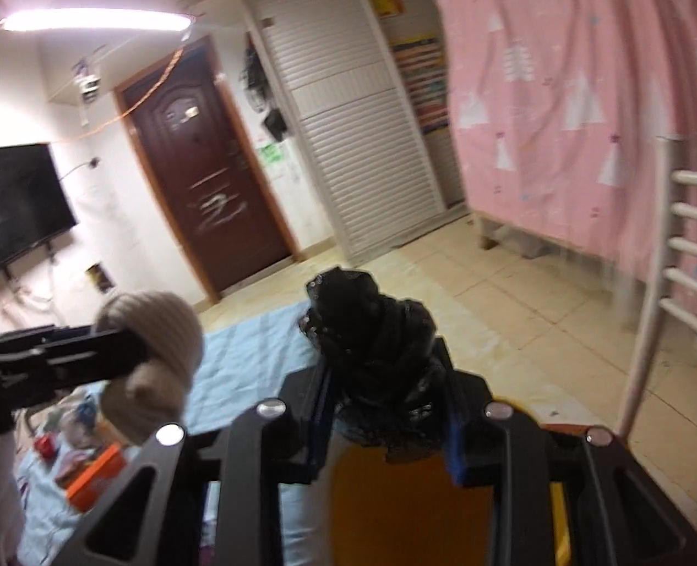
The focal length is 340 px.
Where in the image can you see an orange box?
(97, 476)

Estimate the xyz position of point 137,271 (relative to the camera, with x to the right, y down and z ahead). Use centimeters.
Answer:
(-161.0, -6.7, 221.3)

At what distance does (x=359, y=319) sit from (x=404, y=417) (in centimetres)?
3.3

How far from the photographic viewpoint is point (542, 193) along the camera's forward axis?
1.156m

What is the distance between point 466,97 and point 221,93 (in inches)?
72.48

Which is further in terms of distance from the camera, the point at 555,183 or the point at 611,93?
the point at 555,183

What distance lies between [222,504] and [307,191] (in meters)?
2.712

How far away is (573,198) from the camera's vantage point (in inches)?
39.17

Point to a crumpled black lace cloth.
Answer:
(372,344)

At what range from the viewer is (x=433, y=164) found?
2.186 meters

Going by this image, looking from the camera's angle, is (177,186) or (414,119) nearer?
(414,119)

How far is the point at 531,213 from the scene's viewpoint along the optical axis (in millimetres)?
1261

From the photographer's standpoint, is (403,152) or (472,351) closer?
(472,351)

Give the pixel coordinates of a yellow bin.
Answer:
[406, 536]

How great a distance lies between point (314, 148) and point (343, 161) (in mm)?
206

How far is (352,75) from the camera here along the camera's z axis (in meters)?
1.817

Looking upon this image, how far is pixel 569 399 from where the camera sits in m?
0.849

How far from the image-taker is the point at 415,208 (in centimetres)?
224.7

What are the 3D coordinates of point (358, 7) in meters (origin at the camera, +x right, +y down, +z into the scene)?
(0.008, -1.752, 1.643)

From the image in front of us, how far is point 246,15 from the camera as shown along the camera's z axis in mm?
1517
